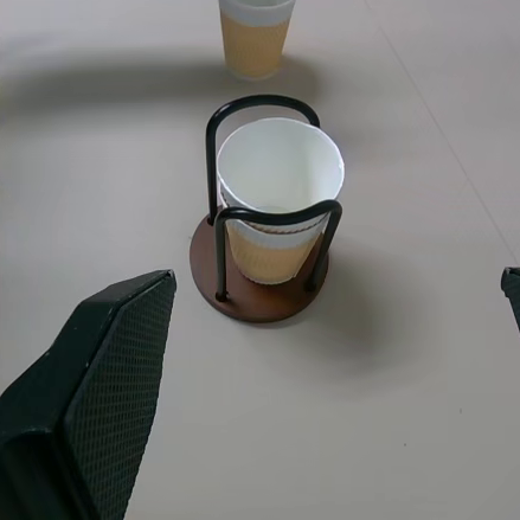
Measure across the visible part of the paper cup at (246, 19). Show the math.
Actual size ≈ 5.9 cm
Endpoints: (220, 19), (289, 19)
Size in pixels = 289 - 220 = 69 px
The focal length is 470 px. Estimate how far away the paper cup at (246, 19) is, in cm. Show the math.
Distance = focal length × actual size / size in pixels = 470 × 5.9 / 69 = 40.2 cm
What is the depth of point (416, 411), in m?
0.308
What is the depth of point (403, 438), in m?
0.298
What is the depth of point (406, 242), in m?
0.374
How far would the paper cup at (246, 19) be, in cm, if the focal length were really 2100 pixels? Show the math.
Distance = focal length × actual size / size in pixels = 2100 × 5.9 / 69 = 179.6 cm
